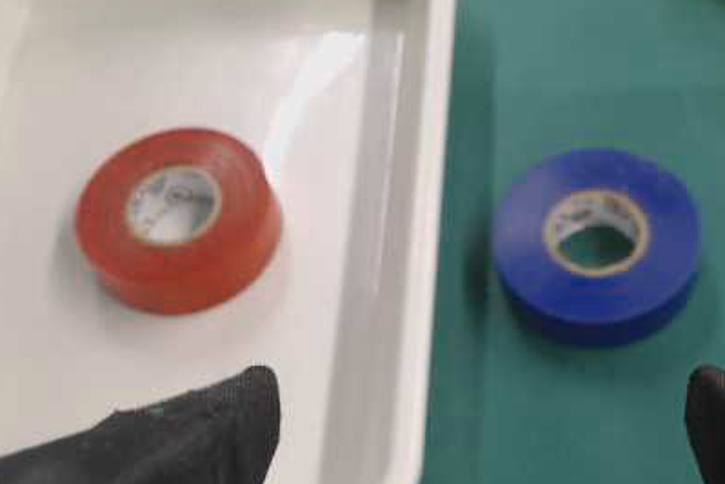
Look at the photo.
**Question:** What depth would a depth sensor at the camera report for the blue tape roll @ <615, 304>?
**Answer:** 0.398m

**Question:** Determine the physical width of the blue tape roll @ <615, 304>.
**Answer:** 0.072m

**Question:** For my lab report, what is the width of the red-orange tape roll @ <178, 221>?
**Answer:** 0.070m

**Question:** How far away from the viewer does the red-orange tape roll @ <178, 221> sit?
**Answer:** 0.448m

